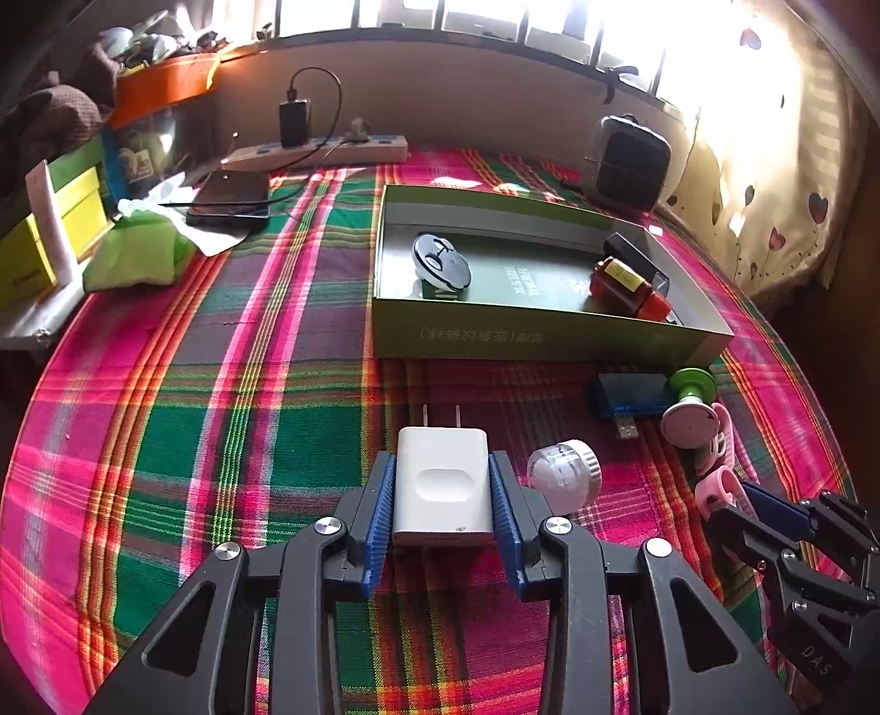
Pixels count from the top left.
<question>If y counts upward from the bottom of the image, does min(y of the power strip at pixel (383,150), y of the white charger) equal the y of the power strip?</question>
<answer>no</answer>
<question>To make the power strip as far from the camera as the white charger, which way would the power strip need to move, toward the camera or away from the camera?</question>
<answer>toward the camera</answer>
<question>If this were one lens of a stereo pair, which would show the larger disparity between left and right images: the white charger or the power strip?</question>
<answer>the white charger</answer>
